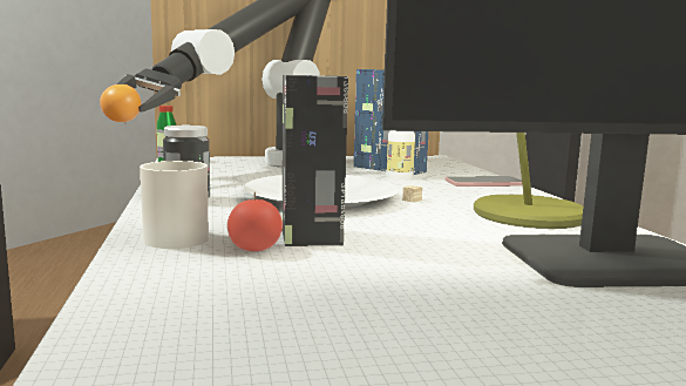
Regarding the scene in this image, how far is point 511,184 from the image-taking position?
3.827ft

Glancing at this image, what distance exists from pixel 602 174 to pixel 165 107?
94.0 centimetres

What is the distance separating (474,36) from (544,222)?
326 millimetres

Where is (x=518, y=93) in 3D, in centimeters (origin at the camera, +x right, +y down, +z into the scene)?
(18.9, -10.8, 64.9)

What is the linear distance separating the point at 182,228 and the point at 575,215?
0.542 m

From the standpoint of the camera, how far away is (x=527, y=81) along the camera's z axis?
0.648 m

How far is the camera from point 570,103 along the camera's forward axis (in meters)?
0.658

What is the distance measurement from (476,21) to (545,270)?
27.1cm

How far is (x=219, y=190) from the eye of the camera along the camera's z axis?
105.3 centimetres

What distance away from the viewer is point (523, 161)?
898 millimetres

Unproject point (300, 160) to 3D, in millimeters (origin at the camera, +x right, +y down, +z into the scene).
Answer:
(-51, -39, 709)

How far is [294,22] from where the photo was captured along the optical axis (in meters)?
1.329

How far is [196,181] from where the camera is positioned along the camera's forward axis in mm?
706

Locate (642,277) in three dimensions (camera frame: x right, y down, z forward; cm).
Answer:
(30.6, 8.6, 62.2)

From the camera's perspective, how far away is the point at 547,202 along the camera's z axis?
0.939m

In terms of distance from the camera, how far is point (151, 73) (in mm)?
1110
